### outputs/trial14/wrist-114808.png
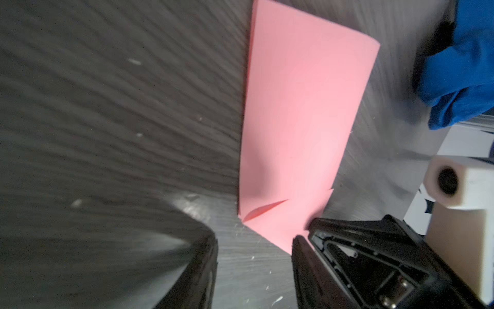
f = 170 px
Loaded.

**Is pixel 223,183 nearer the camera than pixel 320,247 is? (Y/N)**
Y

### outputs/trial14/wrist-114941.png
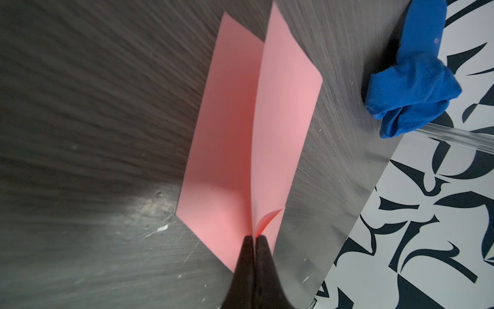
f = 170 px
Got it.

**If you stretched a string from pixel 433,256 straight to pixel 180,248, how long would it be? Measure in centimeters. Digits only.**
78.3

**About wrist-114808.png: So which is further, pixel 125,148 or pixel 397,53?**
pixel 397,53

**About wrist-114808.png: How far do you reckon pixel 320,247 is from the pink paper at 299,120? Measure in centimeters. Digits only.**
11.2

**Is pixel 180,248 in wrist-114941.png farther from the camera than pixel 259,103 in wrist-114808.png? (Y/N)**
Y

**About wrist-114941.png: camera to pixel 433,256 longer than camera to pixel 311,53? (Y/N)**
Y

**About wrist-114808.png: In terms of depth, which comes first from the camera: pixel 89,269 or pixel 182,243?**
pixel 89,269

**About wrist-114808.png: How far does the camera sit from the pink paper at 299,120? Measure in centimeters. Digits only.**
10.1

